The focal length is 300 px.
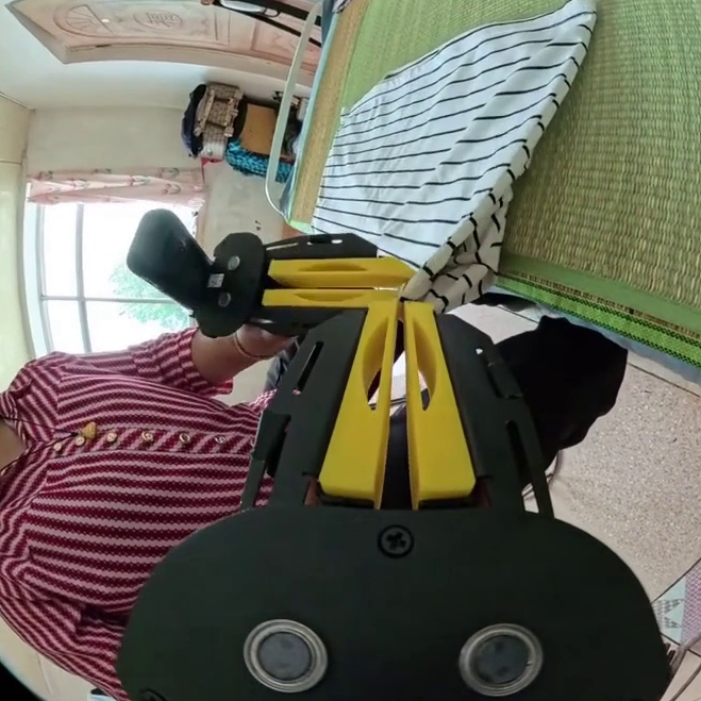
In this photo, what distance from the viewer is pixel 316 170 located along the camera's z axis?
2.176 feet

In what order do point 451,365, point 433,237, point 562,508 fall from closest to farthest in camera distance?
point 451,365 → point 433,237 → point 562,508

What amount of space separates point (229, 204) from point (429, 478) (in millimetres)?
2762

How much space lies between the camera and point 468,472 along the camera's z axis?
0.207 ft

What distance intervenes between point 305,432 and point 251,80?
218.6cm

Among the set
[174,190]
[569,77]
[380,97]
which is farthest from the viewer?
[174,190]

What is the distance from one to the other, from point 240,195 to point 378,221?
8.015ft

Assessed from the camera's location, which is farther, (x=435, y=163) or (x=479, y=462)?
(x=435, y=163)

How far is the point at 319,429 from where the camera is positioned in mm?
75

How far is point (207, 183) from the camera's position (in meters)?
2.100

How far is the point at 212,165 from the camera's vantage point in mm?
2043

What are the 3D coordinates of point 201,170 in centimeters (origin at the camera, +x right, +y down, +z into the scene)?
(-129.0, -142.9, 202.3)

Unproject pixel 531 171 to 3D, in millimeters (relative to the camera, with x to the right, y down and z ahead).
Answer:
(141, -139, 177)

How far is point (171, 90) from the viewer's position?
1.377 metres

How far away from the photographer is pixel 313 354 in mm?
96

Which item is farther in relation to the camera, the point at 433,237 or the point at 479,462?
the point at 433,237

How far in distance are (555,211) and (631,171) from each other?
63 mm

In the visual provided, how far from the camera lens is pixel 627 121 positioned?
99mm

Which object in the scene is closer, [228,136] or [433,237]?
[433,237]

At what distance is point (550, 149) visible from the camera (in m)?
0.158

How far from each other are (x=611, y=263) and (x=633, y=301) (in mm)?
29

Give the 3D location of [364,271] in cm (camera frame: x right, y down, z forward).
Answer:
(0.7, -4.4, 16.3)

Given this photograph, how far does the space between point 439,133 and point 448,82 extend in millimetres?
74
